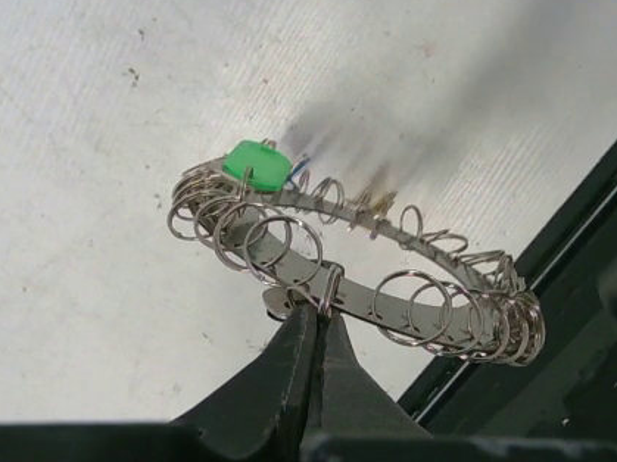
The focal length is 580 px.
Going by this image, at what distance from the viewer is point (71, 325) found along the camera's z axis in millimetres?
432

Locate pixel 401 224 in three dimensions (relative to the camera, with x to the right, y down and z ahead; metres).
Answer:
(0.060, -0.004, 0.371)

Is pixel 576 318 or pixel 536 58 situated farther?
pixel 576 318

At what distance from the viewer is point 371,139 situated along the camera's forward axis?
358mm

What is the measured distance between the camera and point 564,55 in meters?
0.33

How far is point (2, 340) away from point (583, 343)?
42.4 cm

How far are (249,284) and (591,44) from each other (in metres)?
0.26

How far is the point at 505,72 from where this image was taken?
0.34 m

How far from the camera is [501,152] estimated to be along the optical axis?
349 mm

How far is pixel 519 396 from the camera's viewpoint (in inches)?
15.56

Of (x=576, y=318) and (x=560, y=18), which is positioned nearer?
(x=560, y=18)

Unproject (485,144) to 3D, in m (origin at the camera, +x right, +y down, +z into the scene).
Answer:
(0.107, -0.052, 0.349)

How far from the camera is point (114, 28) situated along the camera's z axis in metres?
0.36

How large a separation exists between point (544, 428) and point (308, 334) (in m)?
0.35

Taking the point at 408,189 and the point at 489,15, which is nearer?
the point at 489,15

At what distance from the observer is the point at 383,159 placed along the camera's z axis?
360 millimetres

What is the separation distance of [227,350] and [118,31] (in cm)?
22.3
